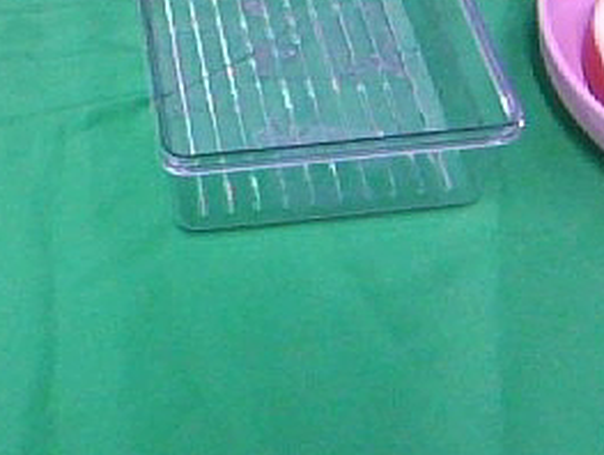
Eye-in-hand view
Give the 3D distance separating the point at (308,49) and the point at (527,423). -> That's roughly 194 millimetres.
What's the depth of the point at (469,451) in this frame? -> Roughly 398 millimetres.
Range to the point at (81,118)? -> Approximately 475 millimetres.
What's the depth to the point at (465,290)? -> Looks like 437 millimetres.
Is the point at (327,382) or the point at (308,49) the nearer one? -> I'd say the point at (327,382).
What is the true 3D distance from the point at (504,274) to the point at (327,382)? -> They're about 84 millimetres apart.
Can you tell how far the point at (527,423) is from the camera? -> It's about 406 millimetres away.
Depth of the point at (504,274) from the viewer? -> Close to 444 millimetres.
